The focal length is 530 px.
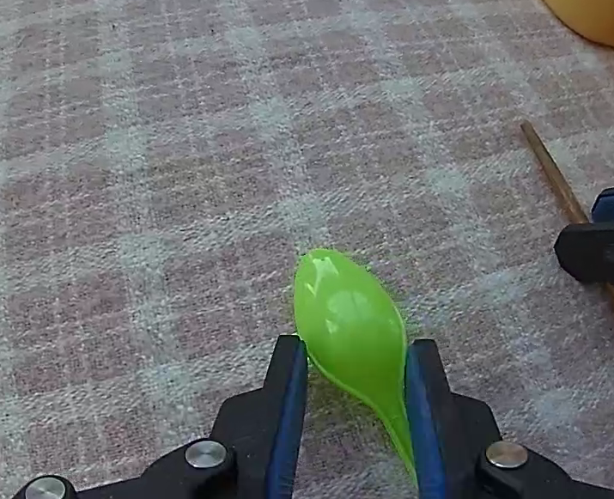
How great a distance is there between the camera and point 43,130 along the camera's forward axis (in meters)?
0.162

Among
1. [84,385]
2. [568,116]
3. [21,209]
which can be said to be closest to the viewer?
[84,385]

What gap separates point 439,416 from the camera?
0.089 meters

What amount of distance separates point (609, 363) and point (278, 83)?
14.3cm

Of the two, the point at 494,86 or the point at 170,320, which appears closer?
the point at 170,320

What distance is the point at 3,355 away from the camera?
129mm

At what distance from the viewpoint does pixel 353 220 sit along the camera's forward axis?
15.6 cm

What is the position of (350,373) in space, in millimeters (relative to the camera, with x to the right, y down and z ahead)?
(10, 29, 123)

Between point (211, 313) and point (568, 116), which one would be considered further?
point (568, 116)

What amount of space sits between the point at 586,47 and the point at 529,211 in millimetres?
106

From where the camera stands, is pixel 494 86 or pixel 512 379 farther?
pixel 494 86

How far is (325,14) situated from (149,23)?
0.070 meters

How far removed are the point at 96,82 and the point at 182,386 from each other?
11.1cm

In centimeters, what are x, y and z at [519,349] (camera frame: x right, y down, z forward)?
(6.0, 2.9, 14.2)

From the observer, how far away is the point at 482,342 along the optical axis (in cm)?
14.2

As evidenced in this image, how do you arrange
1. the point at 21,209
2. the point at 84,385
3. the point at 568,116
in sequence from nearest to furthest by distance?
1. the point at 84,385
2. the point at 21,209
3. the point at 568,116

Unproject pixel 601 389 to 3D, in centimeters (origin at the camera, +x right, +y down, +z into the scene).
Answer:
(8.7, 4.3, 13.7)

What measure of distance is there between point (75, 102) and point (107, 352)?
0.296ft

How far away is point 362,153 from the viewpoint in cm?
16.8

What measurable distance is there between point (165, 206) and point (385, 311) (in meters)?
0.072

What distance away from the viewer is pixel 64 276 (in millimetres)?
141

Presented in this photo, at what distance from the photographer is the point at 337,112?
0.174 metres

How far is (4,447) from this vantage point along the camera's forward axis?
11.8 cm
